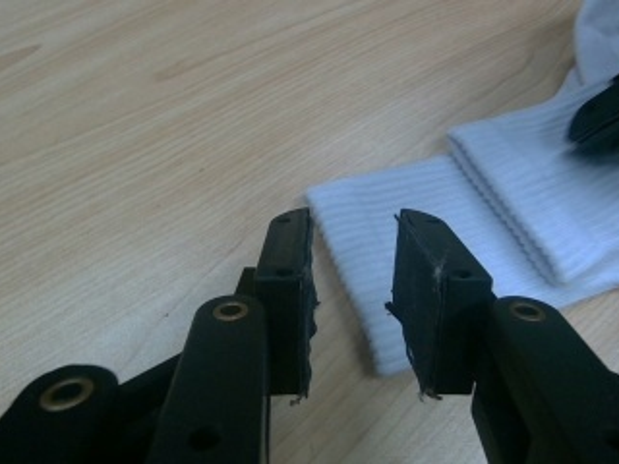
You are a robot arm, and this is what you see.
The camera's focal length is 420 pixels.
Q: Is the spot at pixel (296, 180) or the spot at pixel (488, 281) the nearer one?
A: the spot at pixel (488, 281)
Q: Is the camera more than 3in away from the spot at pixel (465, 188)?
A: yes
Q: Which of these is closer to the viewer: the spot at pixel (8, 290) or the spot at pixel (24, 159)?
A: the spot at pixel (8, 290)
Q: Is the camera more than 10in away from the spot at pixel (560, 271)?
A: no
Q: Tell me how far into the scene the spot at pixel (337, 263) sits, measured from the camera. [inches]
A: 5.7in
